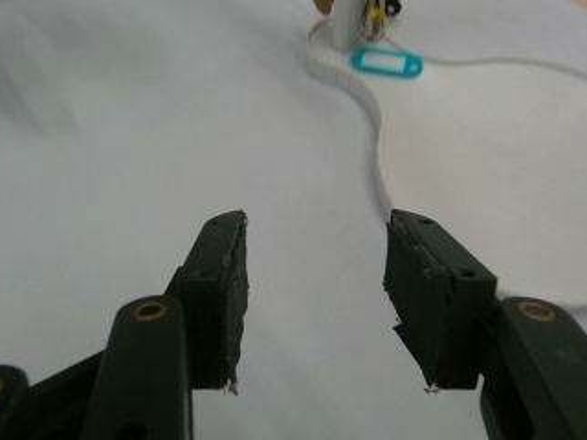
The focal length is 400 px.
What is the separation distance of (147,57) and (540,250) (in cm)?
29.5

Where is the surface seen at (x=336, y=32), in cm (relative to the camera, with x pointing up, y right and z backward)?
(12.8, 2.9, -27.2)

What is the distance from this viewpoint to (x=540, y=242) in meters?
0.206

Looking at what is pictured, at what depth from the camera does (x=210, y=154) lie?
0.847 feet

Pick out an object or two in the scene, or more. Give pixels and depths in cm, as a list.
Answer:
- blue tag [387,61]: 27.3 cm

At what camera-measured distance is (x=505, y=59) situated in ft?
0.875

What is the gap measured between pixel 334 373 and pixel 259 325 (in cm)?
4.4

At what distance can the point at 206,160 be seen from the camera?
25.6cm

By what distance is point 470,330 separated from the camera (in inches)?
2.93

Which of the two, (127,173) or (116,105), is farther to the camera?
(116,105)

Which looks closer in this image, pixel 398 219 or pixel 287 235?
pixel 398 219

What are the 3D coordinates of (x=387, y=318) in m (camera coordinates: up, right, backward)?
(-0.050, 0.048, -0.204)

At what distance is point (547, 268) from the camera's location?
199 mm

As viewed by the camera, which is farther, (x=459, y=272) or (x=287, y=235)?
(x=287, y=235)

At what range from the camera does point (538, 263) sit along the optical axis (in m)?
0.200

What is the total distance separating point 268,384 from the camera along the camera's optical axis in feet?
0.629

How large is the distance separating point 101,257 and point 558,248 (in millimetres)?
246
